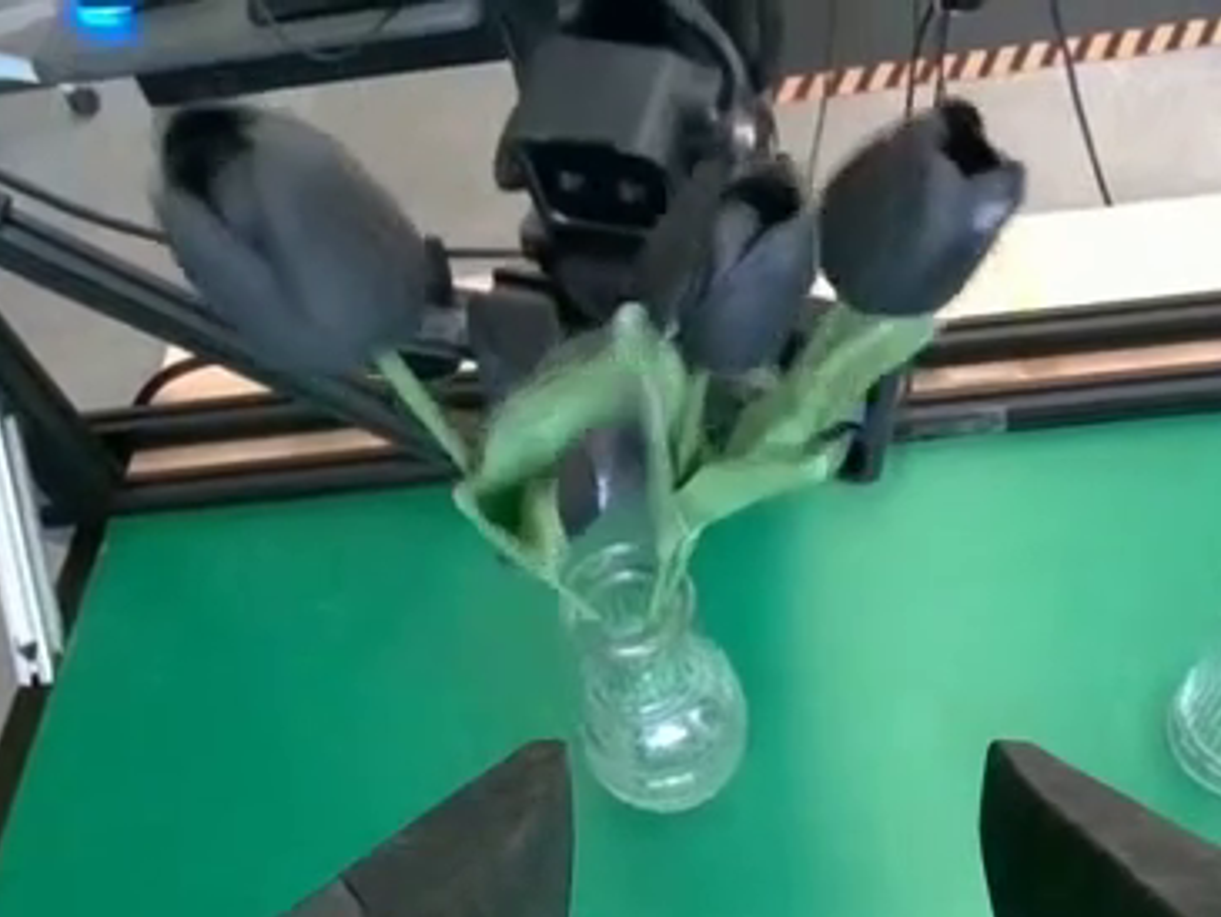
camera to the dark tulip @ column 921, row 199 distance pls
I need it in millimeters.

226 mm.

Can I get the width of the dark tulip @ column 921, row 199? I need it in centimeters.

4.6 cm.

